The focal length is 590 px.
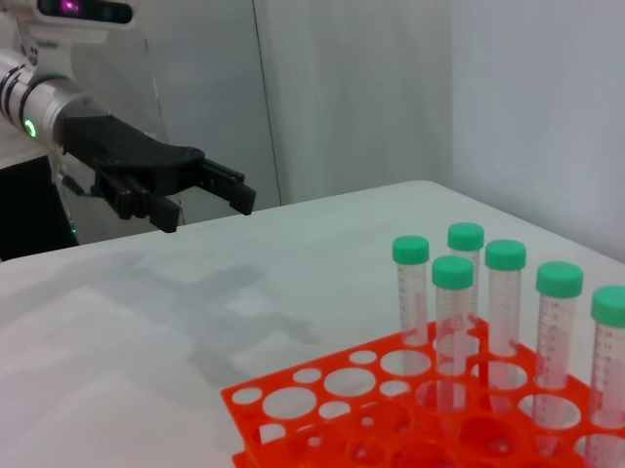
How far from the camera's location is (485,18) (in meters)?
0.72

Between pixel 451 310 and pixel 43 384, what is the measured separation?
1.101ft

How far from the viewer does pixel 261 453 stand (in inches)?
11.96

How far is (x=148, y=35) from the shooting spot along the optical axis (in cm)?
182.5

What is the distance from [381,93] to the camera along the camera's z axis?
3.456ft

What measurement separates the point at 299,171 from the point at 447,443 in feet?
4.64

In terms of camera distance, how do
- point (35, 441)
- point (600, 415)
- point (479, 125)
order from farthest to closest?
point (479, 125) → point (35, 441) → point (600, 415)

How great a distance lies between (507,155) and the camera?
2.432 ft

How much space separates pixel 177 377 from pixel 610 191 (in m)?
0.45

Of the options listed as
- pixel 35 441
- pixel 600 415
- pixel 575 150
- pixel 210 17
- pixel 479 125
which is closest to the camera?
pixel 600 415

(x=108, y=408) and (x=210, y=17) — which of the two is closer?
(x=108, y=408)

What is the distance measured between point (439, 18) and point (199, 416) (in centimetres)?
64.1

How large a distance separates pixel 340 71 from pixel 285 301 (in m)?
0.76

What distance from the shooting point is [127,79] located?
6.183 ft

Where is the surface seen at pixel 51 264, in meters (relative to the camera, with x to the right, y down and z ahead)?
(-0.318, 0.035, 0.708)

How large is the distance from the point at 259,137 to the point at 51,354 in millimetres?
1490

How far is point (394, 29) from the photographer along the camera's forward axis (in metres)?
0.96

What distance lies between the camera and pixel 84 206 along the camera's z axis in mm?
2041

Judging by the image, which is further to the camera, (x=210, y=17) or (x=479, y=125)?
(x=210, y=17)

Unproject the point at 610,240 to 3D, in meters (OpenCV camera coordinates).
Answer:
(0.298, 0.005, 0.611)

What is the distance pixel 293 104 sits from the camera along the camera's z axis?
157.7 centimetres

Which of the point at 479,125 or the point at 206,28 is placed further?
the point at 206,28

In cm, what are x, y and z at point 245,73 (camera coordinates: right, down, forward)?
(-23.1, -50.9, 186.2)
